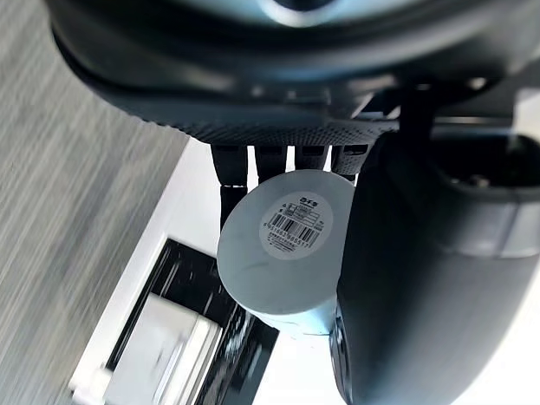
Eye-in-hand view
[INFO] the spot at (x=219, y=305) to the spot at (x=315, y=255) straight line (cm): 72.1
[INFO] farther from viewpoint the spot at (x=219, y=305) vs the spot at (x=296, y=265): spot at (x=219, y=305)
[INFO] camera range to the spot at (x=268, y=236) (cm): 10.2
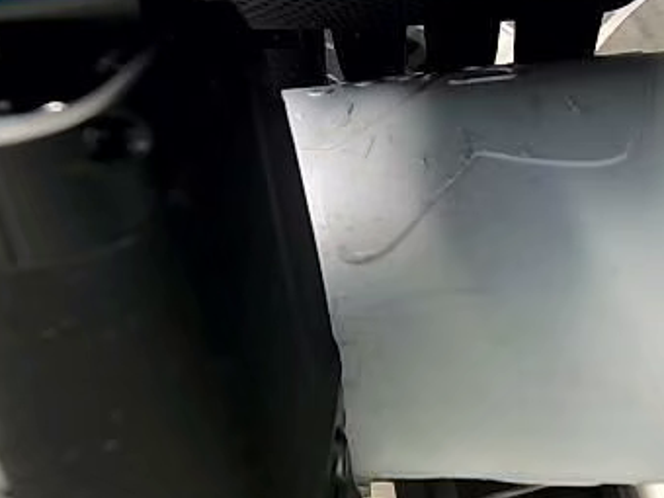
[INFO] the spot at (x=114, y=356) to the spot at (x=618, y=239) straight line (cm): 6.3
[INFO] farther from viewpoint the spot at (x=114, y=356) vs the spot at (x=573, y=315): spot at (x=573, y=315)
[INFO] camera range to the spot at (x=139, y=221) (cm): 5.0
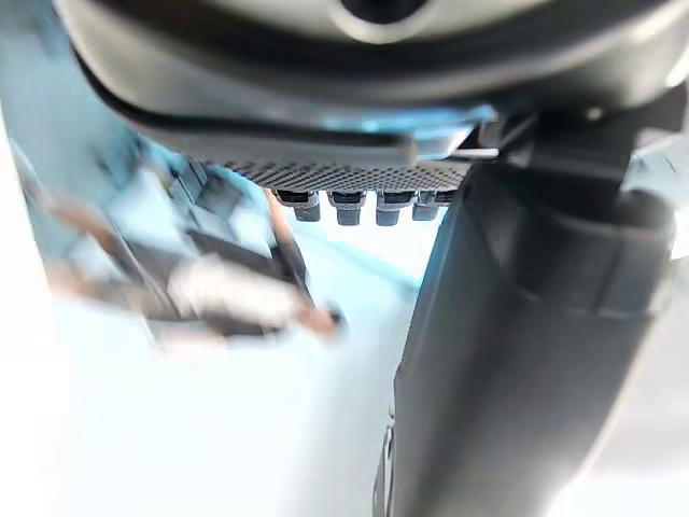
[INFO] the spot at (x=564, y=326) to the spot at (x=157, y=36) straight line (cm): 7.3
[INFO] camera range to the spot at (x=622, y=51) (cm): 4.3
